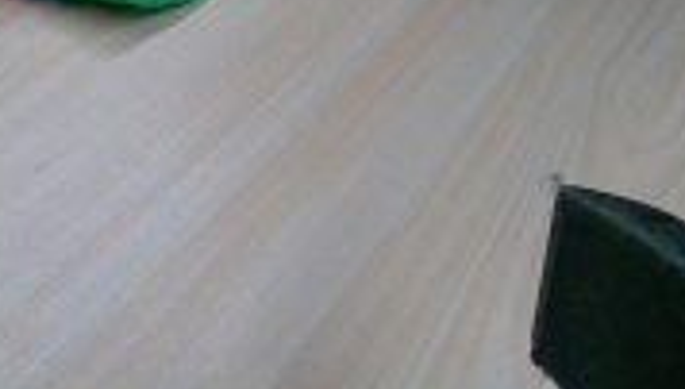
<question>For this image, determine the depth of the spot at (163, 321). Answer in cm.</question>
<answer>The spot at (163, 321) sits about 15.5cm away.</answer>
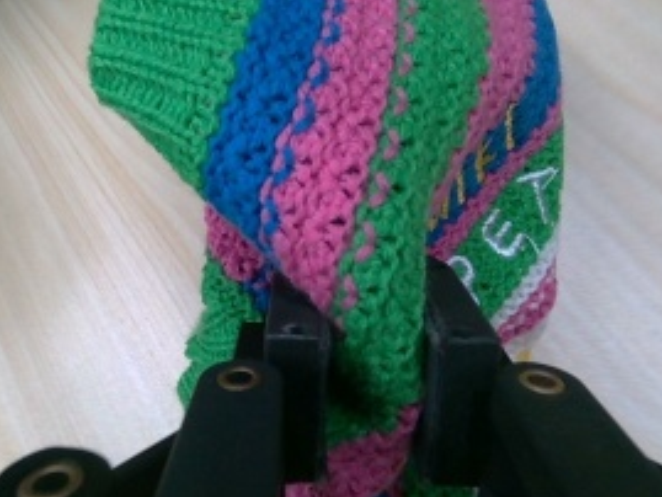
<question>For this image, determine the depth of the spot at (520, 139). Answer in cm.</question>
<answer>The spot at (520, 139) sits about 10.7cm away.</answer>
